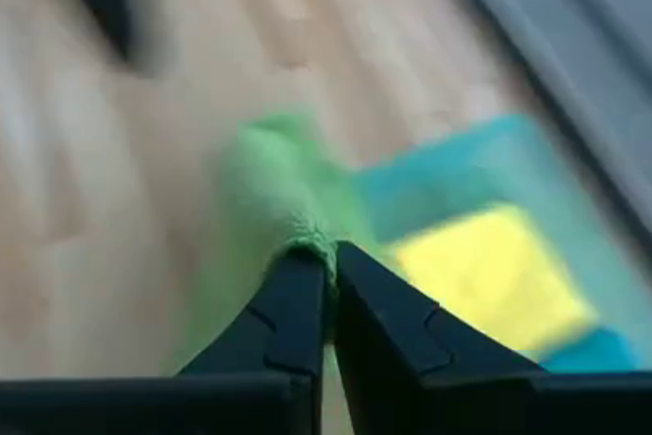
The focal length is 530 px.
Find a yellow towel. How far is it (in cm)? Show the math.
Pixel: (479, 262)
Opposite edges: (452, 220), (539, 353)
Size in pixels = sqrt((539 - 452)^2 + (353 - 220)^2) = 159 px
True size ≈ 10.7 cm
Depth = focal length * true size / size in pixels = 530 * 10.7 / 159 = 35.7 cm
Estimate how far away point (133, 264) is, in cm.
40.1
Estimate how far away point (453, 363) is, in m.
0.06
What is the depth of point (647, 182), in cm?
150.5
